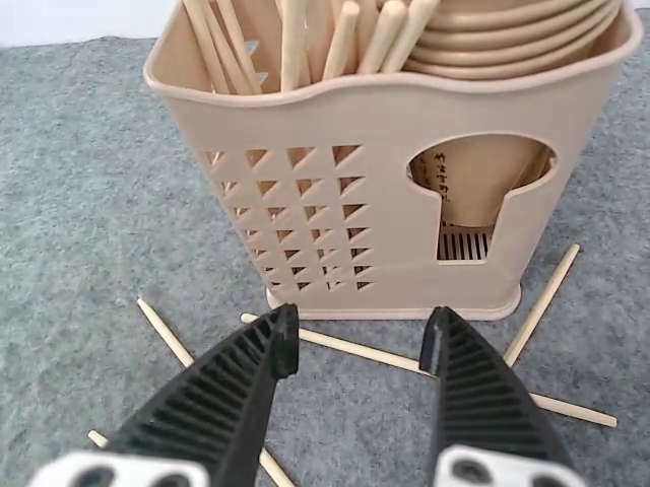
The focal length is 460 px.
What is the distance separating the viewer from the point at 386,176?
6.43 inches

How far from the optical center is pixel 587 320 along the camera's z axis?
0.24 metres

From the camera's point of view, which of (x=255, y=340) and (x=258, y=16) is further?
(x=258, y=16)

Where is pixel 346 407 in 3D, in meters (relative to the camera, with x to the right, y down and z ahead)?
(0.006, 0.083, 0.233)

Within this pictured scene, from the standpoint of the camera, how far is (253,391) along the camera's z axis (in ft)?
0.32

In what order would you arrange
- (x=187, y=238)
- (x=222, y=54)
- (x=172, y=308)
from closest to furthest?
(x=222, y=54) → (x=172, y=308) → (x=187, y=238)

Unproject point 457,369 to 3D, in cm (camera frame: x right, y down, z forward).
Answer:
(2.7, 2.8, 10.2)

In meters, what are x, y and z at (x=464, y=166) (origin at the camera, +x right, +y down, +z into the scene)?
(0.047, -0.028, 0.166)

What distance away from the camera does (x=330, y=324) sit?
0.26 meters

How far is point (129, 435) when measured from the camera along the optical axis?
81 mm

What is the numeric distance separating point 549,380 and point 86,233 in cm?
30.8

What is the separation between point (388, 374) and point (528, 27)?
0.18 m

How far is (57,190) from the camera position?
35.7 cm

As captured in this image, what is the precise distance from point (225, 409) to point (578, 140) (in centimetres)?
13.4

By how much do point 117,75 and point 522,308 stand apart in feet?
1.36

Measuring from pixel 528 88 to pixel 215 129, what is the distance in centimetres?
9.6

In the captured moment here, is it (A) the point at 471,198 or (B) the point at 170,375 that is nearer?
(A) the point at 471,198

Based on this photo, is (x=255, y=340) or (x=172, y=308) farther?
(x=172, y=308)

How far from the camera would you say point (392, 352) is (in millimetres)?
247

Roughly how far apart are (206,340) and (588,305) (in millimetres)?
213

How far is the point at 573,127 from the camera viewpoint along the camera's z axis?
14.2 centimetres

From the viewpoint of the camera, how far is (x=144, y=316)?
0.28 meters

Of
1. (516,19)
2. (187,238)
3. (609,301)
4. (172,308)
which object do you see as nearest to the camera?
(516,19)
